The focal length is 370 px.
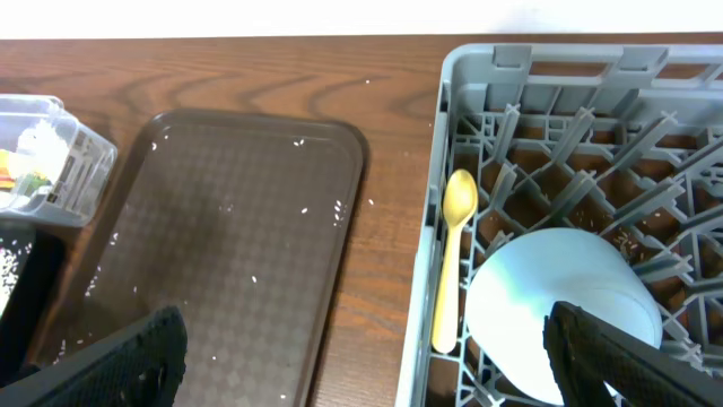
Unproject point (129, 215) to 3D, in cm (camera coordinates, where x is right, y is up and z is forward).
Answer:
(-27.3, -1.6, 43.5)

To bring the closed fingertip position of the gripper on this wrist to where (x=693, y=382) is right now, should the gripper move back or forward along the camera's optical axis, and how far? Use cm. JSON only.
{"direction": "back", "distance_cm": 3.7}

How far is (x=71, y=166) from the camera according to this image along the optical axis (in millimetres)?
409

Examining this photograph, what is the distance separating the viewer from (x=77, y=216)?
1.394 feet

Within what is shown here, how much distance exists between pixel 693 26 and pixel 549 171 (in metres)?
0.220

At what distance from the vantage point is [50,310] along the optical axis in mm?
413

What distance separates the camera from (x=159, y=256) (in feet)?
1.338

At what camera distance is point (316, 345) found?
0.340 metres

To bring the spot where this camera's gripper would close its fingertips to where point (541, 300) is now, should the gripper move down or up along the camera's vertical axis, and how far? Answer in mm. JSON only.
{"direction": "down", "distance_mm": 24}

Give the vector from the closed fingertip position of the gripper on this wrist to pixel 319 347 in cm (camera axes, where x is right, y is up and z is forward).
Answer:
(-3.6, -10.2, 24.8)

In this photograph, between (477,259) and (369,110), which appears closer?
(477,259)

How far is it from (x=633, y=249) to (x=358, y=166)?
0.859 ft

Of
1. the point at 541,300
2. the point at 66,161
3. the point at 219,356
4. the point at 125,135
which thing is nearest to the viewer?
the point at 541,300

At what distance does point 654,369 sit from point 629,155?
1.012 feet

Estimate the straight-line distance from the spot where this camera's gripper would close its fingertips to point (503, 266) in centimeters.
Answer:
17.6

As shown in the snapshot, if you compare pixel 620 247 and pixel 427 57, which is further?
pixel 427 57

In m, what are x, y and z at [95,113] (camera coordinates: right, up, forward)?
(-0.369, 0.124, 0.510)

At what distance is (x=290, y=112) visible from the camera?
1.454 feet

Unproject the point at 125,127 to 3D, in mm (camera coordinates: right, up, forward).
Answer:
(-312, 100, 490)

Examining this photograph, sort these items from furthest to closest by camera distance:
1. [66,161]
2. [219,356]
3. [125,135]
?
[125,135]
[66,161]
[219,356]

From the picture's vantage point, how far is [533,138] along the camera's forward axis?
1.183ft

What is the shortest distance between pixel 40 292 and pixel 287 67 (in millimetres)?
389

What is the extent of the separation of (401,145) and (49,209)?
392mm

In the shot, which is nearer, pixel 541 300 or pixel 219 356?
pixel 541 300

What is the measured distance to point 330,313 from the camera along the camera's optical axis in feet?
1.154

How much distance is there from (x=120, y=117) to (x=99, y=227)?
0.161 metres

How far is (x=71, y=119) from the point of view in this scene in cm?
40.8
